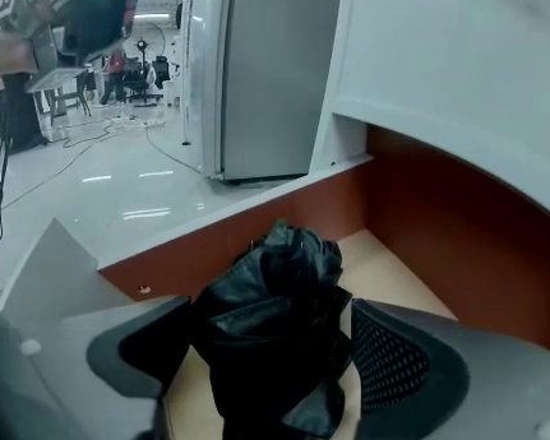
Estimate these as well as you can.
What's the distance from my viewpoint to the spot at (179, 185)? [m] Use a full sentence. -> The range from the camera to the spot at (179, 185) is 0.581 meters.
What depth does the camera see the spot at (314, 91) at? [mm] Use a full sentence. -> Looking through the camera, the spot at (314, 91) is about 507 millimeters away.
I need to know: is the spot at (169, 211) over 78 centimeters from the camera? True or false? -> False.
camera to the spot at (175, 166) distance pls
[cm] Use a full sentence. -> The spot at (175, 166) is at a depth of 68.9 centimeters.
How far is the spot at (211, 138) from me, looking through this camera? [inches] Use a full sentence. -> The estimated depth of the spot at (211, 138) from the camera is 17.8 inches.
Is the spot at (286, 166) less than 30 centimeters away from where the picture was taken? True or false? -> False.
